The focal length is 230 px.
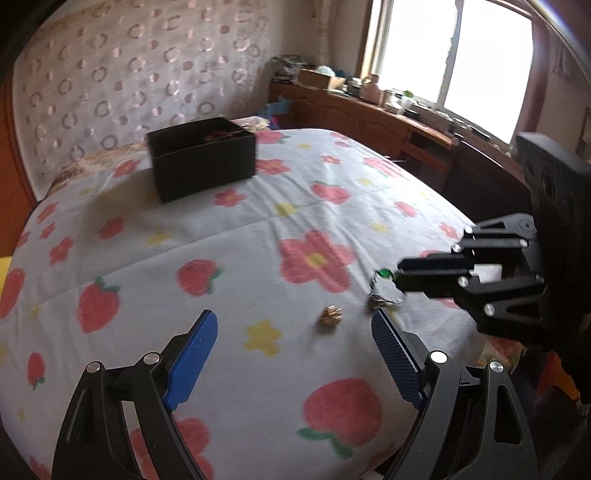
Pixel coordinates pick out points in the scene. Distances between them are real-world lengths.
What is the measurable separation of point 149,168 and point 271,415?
1.162 ft

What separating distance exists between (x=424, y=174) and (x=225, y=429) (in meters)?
1.562

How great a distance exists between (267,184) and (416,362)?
0.250m

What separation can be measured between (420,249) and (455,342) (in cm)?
11.0

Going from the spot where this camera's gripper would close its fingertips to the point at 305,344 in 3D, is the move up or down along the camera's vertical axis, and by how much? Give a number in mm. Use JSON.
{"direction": "down", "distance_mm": 26}

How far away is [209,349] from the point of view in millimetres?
98

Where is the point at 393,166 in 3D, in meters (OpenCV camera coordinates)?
(0.188, -0.162, 0.385)

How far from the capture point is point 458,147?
1.804 ft

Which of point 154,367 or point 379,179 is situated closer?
point 154,367

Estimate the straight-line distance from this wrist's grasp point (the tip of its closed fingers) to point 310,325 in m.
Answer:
0.028

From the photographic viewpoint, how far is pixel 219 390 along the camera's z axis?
0.110 m

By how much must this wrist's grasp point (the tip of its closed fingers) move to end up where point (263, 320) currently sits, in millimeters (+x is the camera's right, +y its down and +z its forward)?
(-21, 12, 18)

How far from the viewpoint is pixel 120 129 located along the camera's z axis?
1264 millimetres

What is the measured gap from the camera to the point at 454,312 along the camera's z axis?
0.548ft

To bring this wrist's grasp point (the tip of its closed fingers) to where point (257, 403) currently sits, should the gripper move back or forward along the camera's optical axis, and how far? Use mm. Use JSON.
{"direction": "back", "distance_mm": 22}

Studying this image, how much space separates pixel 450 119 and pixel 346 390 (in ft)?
5.660

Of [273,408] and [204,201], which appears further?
[204,201]

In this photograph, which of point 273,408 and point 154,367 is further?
point 273,408

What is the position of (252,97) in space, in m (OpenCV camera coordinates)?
(-0.413, -1.502, 1.821)

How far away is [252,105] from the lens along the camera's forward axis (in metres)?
1.882

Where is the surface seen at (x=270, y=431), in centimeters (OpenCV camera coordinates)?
(-1.4, 10.1, 9.7)

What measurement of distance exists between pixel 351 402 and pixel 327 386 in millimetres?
19

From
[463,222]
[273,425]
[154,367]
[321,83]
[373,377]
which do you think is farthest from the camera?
[321,83]

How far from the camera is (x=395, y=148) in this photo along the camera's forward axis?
3.967ft

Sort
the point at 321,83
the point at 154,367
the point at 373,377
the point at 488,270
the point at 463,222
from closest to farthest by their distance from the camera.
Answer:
the point at 154,367 → the point at 373,377 → the point at 488,270 → the point at 463,222 → the point at 321,83

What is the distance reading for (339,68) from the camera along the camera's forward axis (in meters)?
1.593

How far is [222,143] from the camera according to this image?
220mm
